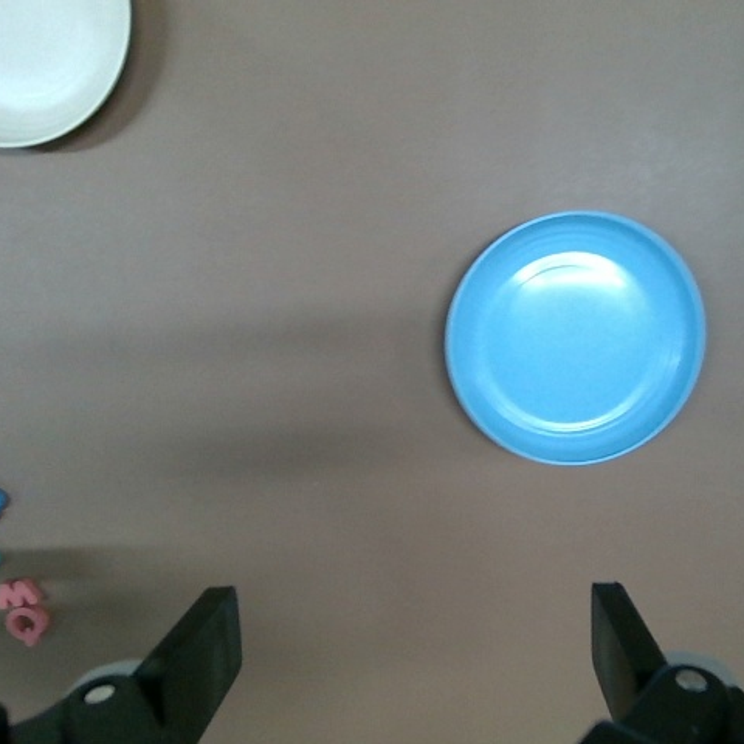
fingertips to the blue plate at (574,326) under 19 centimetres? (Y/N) N
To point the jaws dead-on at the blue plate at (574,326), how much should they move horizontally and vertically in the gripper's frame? 10.8 centimetres to the right and 6.1 centimetres up
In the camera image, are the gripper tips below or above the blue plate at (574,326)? below
